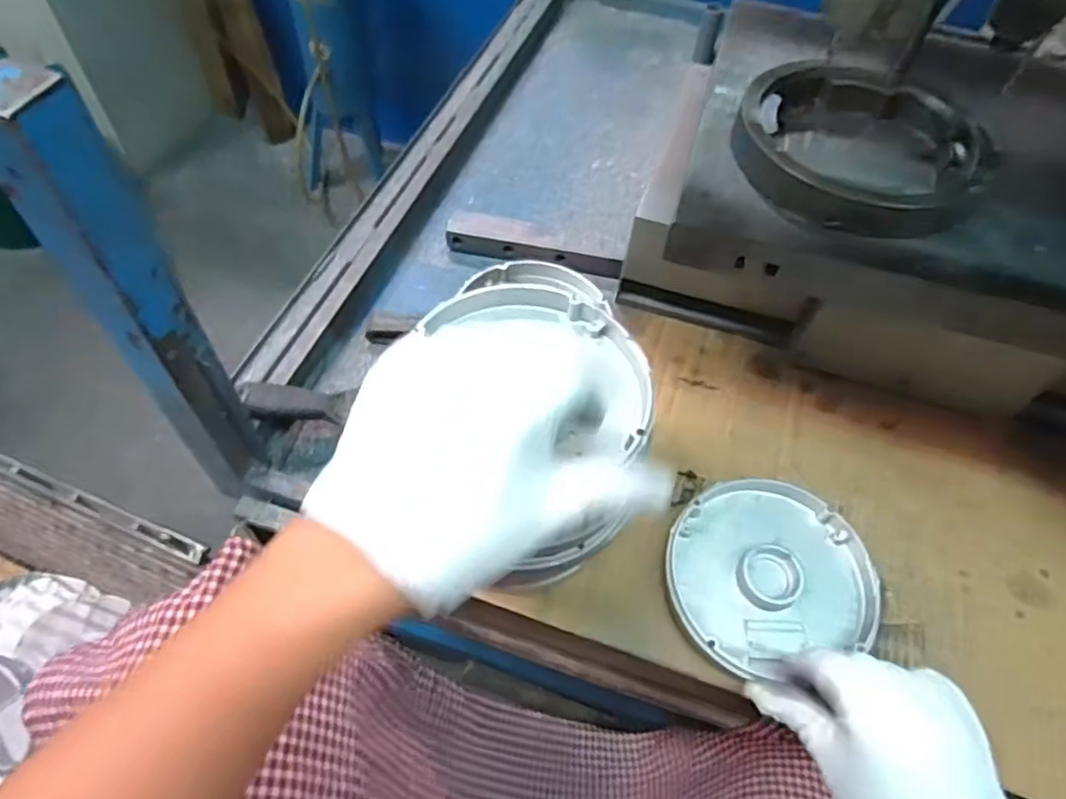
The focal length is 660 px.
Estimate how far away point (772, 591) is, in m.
0.451
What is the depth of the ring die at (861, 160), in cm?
46.0
